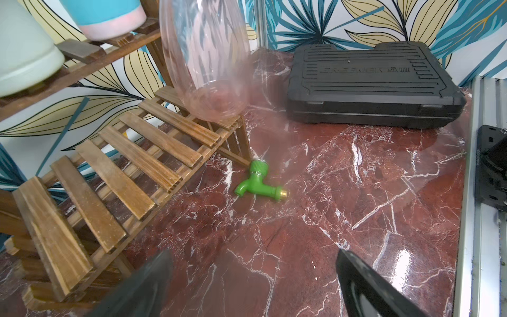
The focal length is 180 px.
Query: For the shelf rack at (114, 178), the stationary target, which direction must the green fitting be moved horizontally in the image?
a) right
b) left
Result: b) left
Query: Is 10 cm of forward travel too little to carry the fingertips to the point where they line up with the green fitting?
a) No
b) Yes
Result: b) Yes
